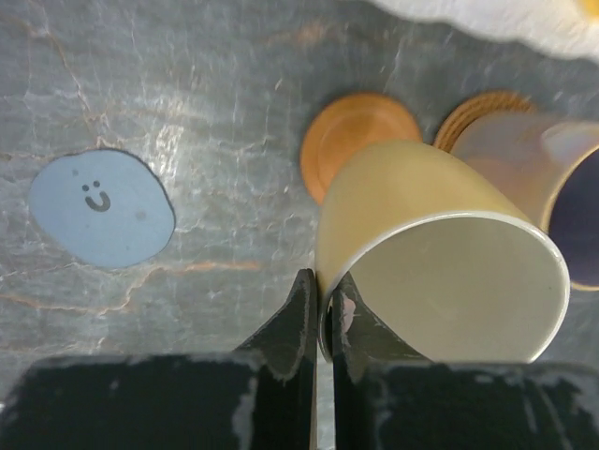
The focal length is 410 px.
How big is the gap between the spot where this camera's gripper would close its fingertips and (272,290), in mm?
179

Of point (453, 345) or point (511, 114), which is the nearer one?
point (453, 345)

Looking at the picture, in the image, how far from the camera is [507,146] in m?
0.230

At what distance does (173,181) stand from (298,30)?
0.130 meters

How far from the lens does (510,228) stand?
0.142 metres

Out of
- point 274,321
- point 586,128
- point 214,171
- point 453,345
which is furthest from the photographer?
point 214,171

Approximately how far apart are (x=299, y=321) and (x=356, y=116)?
21.0 centimetres

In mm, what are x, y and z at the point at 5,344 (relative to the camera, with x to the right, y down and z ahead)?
(-216, 88, 313)

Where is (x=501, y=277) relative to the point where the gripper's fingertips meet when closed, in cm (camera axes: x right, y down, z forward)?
(6.8, 0.2, 0.3)

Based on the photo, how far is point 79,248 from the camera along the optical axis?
0.292m

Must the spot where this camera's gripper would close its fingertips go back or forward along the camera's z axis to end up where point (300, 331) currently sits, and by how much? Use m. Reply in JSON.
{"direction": "back", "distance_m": 0.060}

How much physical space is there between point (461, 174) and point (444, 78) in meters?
0.177

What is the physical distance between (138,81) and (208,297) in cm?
16.0

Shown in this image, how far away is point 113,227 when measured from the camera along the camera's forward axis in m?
0.290

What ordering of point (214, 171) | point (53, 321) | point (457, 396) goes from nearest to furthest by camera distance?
1. point (457, 396)
2. point (214, 171)
3. point (53, 321)

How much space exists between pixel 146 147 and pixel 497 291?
0.753 ft

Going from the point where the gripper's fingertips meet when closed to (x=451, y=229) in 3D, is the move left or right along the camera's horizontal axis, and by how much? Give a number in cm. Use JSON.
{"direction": "right", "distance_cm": 5.9}

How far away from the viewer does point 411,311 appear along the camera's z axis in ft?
0.567

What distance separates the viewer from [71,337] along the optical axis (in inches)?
12.47

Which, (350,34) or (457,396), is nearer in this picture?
(457,396)

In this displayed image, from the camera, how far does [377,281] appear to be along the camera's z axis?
18.3 centimetres

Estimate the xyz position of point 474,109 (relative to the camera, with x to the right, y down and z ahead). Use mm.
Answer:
(127, -84, 283)

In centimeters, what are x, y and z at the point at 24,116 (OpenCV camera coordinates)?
(-16.9, -6.7, 26.2)

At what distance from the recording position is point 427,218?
0.107 metres

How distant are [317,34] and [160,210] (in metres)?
0.159

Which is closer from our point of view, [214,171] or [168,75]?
[168,75]

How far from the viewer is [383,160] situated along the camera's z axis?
15.7cm
